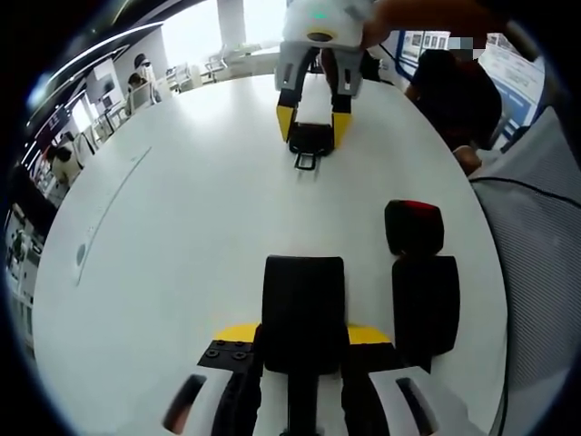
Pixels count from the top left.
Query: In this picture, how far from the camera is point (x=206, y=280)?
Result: 14.2 cm
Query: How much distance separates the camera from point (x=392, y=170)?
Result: 20.8 cm
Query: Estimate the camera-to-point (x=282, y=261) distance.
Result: 11.5 cm
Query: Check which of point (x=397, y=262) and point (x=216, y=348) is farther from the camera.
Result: Point (x=397, y=262)
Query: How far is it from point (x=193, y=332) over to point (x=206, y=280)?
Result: 4.6 cm
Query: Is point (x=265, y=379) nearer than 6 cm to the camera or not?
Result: Nope
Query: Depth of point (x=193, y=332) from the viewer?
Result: 12.0 cm
